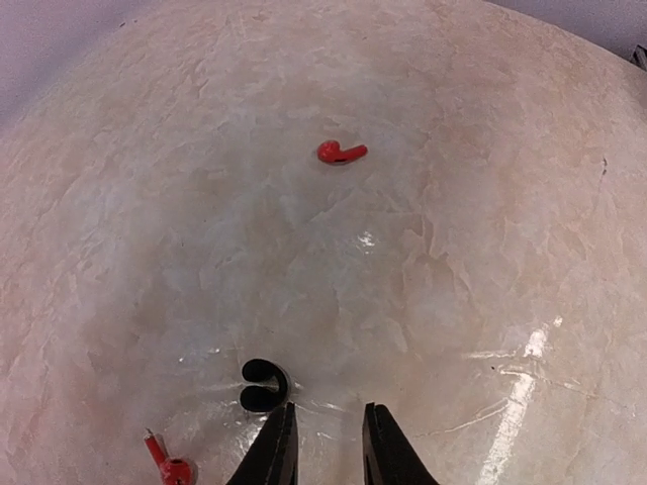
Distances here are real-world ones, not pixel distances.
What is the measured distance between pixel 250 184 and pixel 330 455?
167 mm

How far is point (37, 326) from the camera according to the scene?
0.613 ft

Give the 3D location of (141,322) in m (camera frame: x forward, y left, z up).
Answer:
(0.186, 0.107, -0.046)

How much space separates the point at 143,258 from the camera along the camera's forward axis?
207 millimetres

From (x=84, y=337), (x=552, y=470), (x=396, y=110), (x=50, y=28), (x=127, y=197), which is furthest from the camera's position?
(x=50, y=28)

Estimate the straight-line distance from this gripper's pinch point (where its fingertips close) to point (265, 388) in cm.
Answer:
7.7

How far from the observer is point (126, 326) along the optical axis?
18.5cm

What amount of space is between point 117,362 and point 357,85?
26.3cm

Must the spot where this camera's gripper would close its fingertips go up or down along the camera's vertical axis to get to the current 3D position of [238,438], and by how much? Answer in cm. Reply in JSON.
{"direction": "down", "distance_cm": 4.5}

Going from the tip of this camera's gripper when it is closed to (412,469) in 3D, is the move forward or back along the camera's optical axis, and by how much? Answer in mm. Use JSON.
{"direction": "back", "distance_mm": 32}

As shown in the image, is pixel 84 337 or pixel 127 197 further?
pixel 127 197

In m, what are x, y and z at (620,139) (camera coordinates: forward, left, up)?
(0.233, -0.264, 0.092)

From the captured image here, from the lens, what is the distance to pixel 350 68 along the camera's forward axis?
28.3cm

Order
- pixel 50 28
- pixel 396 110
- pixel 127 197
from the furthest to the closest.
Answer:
pixel 50 28
pixel 396 110
pixel 127 197

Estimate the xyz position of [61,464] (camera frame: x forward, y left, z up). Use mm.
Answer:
(143, 158, -133)

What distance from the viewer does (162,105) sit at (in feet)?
0.918

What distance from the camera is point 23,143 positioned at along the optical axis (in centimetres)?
28.9

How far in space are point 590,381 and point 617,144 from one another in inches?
8.26

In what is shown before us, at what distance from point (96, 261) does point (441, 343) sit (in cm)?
22.1

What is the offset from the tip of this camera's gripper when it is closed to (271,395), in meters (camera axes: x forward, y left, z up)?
(0.066, 0.027, -0.022)

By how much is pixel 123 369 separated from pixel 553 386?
0.777 feet

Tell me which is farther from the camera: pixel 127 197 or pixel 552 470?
pixel 127 197

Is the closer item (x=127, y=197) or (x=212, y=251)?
(x=212, y=251)

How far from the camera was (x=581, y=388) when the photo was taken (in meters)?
0.149

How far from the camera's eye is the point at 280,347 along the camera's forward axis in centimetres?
17.6

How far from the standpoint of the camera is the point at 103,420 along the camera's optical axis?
0.158 m

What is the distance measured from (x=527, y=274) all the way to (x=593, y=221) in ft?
0.248
